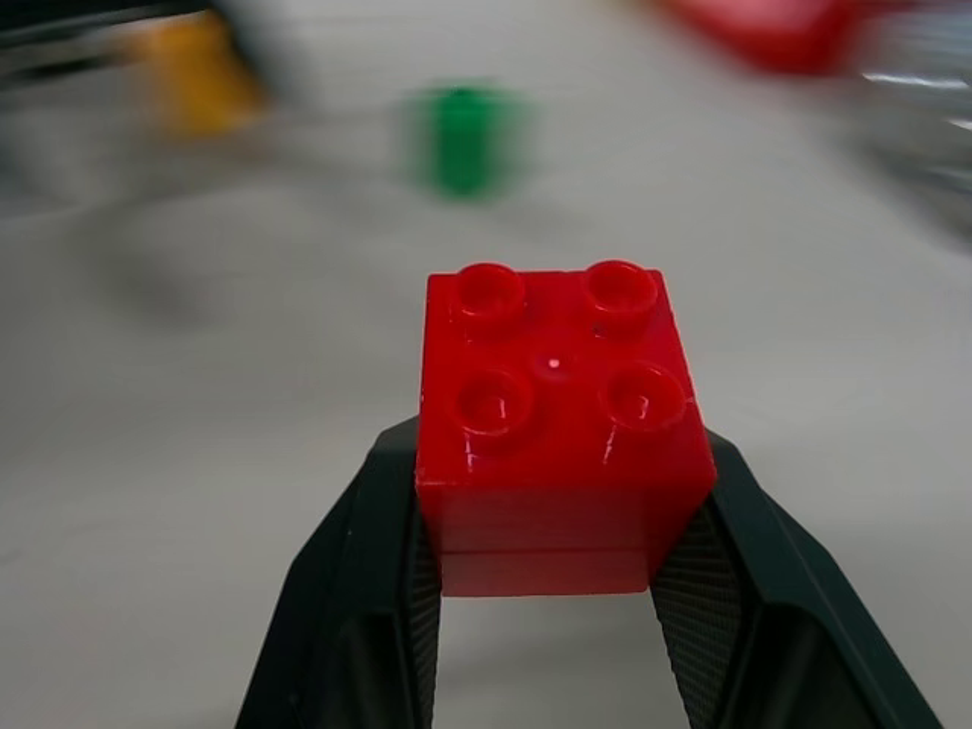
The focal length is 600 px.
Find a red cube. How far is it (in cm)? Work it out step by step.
Position in the image: (565, 470)
Edge pixels: (420, 431), (702, 425)
Apparent size = sqrt((702 - 420)^2 + (431 - 425)^2) = 282 px
Actual size: about 3.2 cm
Distance = focal length * actual size / apparent size = 600 * 3.2 / 282 = 6.8 cm
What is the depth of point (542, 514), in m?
0.068
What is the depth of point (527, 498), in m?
0.066
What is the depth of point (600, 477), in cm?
6.4
